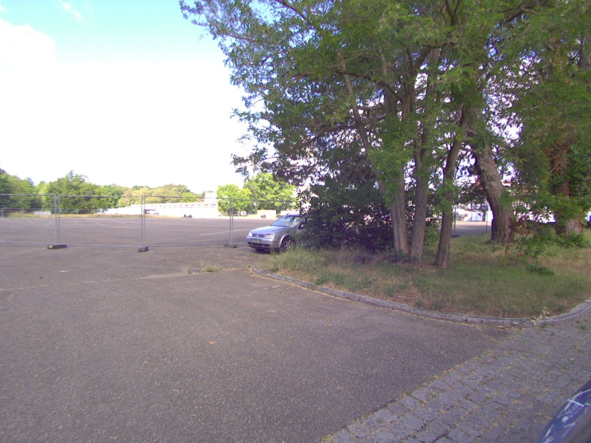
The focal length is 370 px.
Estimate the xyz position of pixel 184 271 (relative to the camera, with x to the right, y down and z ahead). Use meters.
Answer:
(-2.88, 1.24, 9.54)

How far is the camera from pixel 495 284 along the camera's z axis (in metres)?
7.09

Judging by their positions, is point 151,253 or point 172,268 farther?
point 151,253

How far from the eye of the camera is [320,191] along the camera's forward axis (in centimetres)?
984

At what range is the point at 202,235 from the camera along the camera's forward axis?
70.5ft

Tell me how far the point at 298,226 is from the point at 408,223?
486 centimetres

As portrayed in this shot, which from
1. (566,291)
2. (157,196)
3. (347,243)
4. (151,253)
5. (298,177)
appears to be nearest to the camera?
(566,291)

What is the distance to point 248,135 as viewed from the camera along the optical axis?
1032cm

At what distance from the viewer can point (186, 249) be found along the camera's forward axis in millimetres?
13760

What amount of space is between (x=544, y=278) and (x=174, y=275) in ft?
25.9

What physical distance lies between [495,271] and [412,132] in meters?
4.94

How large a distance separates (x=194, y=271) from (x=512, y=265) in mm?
8105

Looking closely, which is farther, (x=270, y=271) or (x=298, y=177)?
(x=298, y=177)

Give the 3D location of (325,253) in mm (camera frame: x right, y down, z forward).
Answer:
(749, 780, 9305)

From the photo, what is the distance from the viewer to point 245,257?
12.0 metres

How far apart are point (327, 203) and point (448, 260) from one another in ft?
13.1

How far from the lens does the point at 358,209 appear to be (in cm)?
1020

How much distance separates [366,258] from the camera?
31.6ft

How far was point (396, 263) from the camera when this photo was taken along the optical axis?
28.6ft

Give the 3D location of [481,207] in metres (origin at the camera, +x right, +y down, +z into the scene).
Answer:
(10.88, -0.78, 22.12)

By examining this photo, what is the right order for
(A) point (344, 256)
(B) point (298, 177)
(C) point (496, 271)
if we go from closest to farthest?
(C) point (496, 271) → (A) point (344, 256) → (B) point (298, 177)

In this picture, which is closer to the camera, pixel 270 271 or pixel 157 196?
pixel 270 271

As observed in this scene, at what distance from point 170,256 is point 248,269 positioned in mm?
3479
